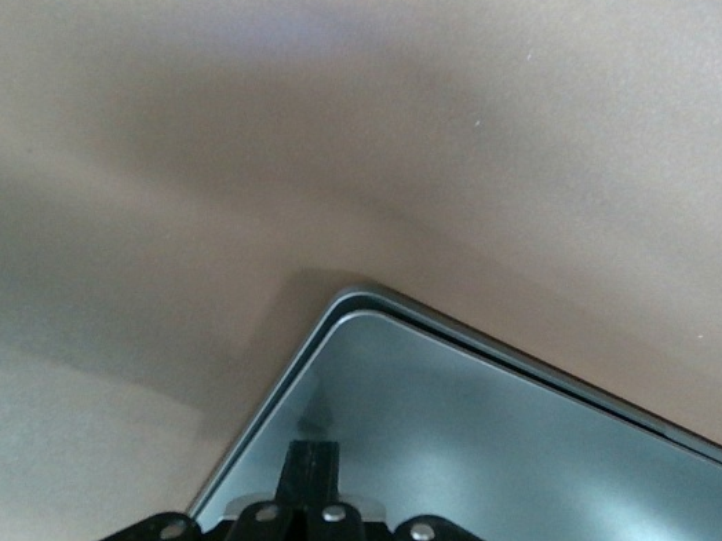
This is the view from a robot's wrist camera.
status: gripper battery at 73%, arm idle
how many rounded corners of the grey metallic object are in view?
Just one

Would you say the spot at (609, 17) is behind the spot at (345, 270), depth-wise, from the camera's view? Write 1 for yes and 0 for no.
0

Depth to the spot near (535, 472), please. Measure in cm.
19.3cm

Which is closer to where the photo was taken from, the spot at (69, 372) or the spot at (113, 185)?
the spot at (113, 185)

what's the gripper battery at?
73%

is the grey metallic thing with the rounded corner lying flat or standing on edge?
It's lying flat on the surface.

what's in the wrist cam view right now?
A grey metallic object with a rounded corner and a raised rim sits on a plain beige-grey surface, with part of a black gripper at the bottom edge.

